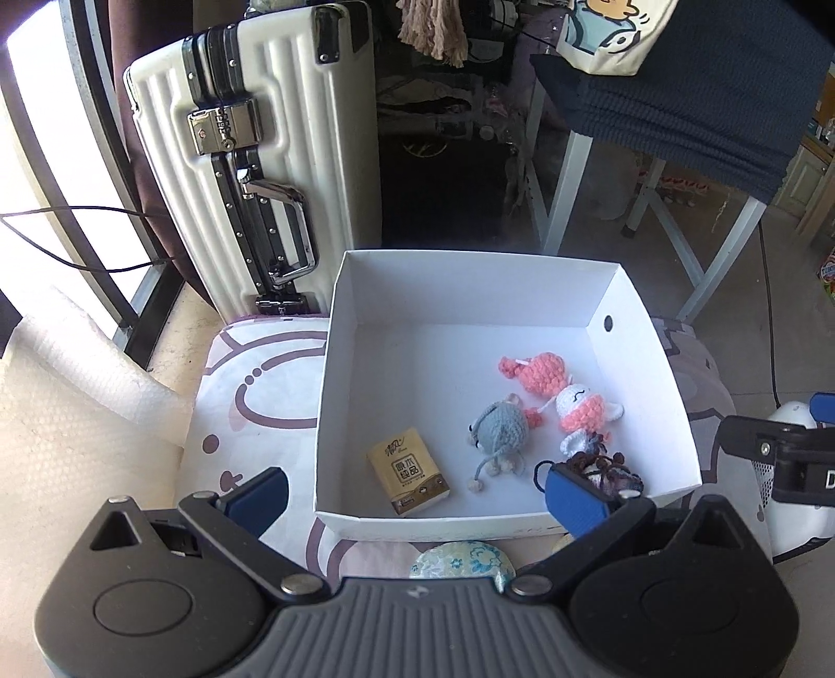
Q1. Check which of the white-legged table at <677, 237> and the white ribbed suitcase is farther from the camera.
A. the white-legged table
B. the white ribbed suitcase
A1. A

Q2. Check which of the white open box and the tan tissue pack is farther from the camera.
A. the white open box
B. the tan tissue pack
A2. A

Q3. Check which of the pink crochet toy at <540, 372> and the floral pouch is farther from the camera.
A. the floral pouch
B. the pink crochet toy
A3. B

